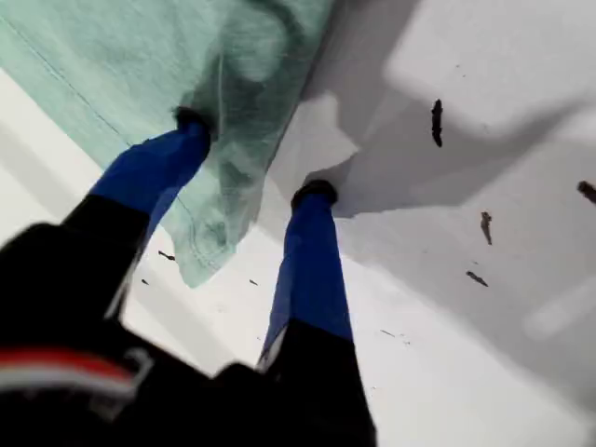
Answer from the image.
pixel (594,172) camera range (inches) = 4
